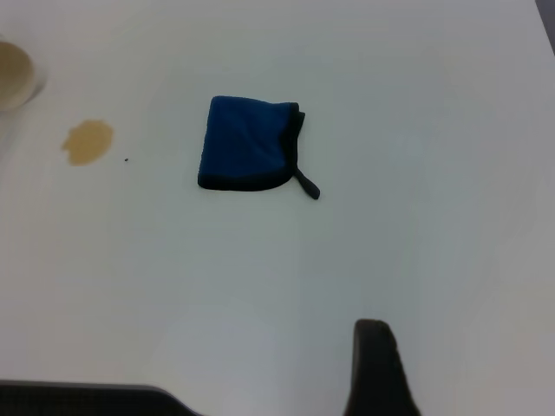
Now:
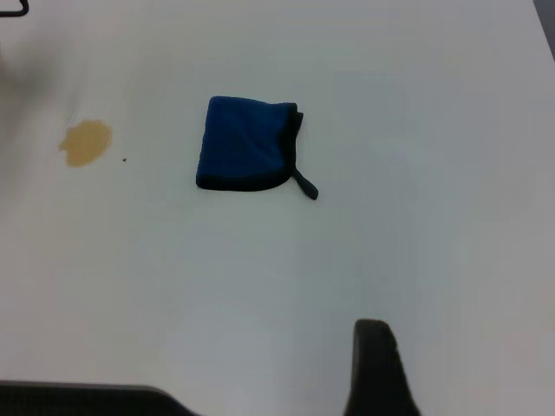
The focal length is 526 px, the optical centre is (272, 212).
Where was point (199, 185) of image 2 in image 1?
[200, 185]
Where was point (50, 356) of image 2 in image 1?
[52, 356]
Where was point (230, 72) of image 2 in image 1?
[232, 72]
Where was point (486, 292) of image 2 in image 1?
[489, 292]
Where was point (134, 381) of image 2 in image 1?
[136, 381]
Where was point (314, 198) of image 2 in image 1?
[316, 197]
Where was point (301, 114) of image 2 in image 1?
[303, 114]
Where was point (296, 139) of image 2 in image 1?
[297, 138]
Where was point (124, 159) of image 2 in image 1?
[126, 159]
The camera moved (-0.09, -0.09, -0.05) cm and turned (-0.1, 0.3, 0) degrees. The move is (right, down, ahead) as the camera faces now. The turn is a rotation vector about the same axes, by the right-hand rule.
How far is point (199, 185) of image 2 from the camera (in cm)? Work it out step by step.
Match in image 1: (200, 185)
Lens distortion: small
Without the rotation = (200, 185) rotated by (0.1, -0.3, 0) degrees = (197, 184)
Disparity in x = 197 - 199 = -2 px, too small to triangulate
Depth ~ 56.6 cm
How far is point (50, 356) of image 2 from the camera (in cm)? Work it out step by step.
Match in image 1: (52, 356)
Lens distortion: small
Without the rotation = (52, 356) rotated by (0.1, -0.3, 0) degrees = (49, 355)
Disparity in x = 49 - 50 = -1 px, too small to triangulate
Depth ~ 47.1 cm
